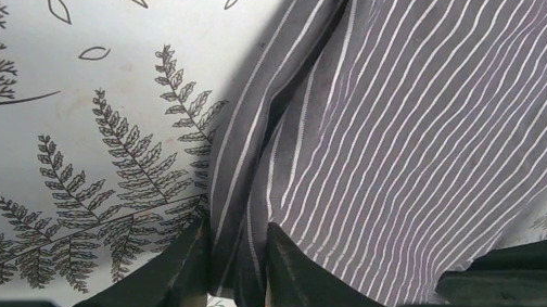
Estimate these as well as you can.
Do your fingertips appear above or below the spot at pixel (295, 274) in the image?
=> Above
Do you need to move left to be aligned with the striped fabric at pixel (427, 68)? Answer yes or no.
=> No
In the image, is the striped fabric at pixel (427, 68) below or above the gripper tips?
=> Above
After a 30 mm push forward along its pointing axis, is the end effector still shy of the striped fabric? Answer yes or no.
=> Yes
